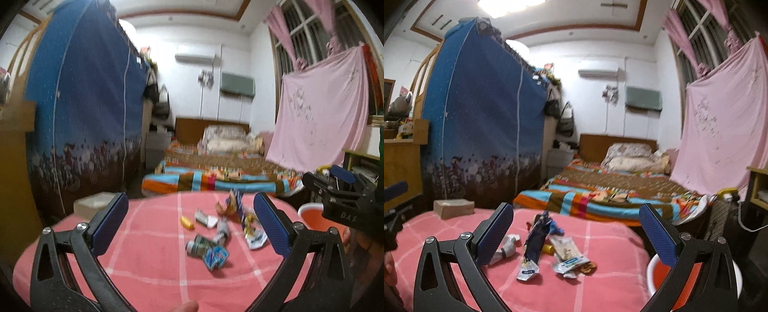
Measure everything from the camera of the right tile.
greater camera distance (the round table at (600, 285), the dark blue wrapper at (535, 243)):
dark blue wrapper
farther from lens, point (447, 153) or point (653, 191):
point (653, 191)
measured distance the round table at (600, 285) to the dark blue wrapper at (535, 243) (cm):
13.1
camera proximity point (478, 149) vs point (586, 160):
point (478, 149)
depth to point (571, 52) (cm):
273.7
